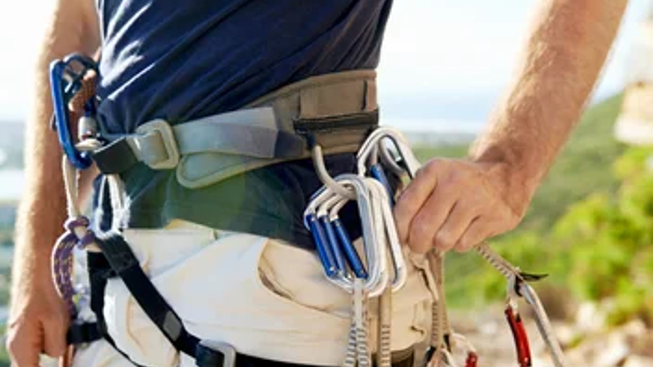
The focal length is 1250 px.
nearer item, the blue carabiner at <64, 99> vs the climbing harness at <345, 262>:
The climbing harness.
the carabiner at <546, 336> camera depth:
104.2 cm.
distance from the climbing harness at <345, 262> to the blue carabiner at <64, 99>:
36.6 cm.
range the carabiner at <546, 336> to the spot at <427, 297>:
12.2 cm.
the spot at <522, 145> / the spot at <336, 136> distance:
16.0 cm.
